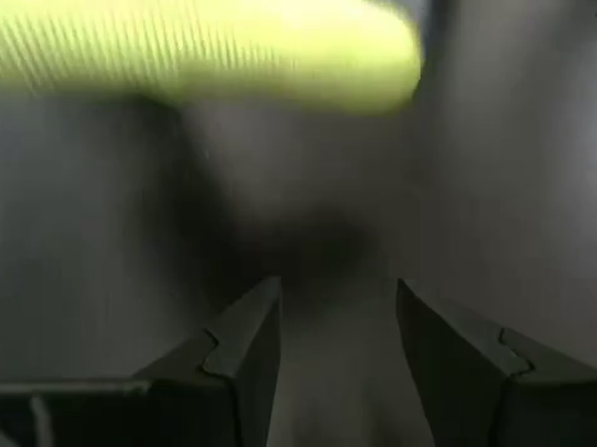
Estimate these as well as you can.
farther target (the surface at [435, 44], the surface at [185, 360]): the surface at [435, 44]
the surface at [448, 232] distance to camera: 21.2 centimeters
dist the surface at [435, 44] to the surface at [29, 129]: 28.3 centimeters
more distant: the surface at [596, 239] or the surface at [29, 129]: the surface at [29, 129]
depth reading for the surface at [506, 221]: 21.4 centimeters
depth reading for the surface at [448, 198]: 21.4 centimeters
direct distance the surface at [448, 232]–the surface at [596, 239]: 7.9 centimeters
